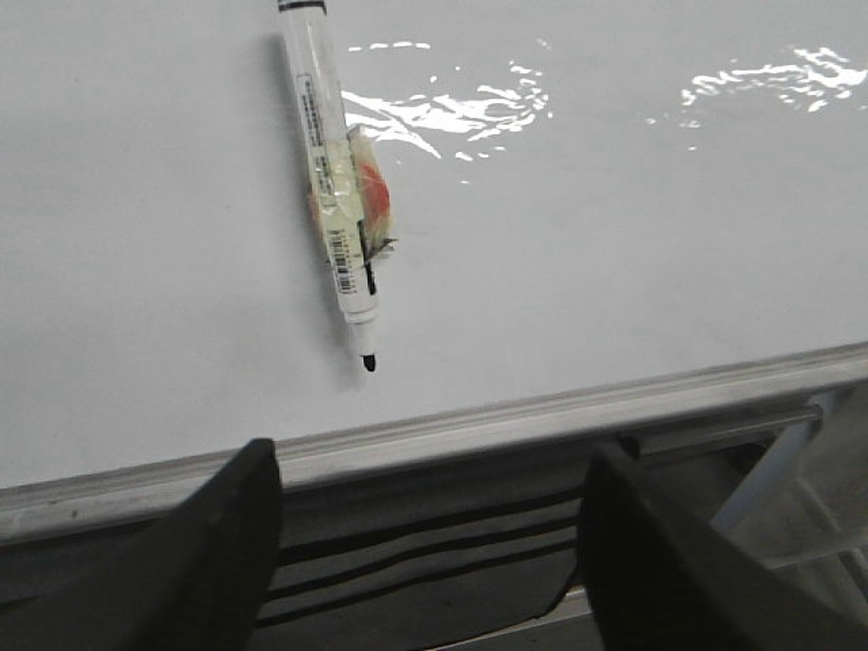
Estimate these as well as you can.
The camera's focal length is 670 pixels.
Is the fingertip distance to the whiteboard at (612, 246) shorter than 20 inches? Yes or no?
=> Yes.
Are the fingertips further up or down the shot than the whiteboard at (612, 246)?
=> Down.
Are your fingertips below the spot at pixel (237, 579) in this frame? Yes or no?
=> No.
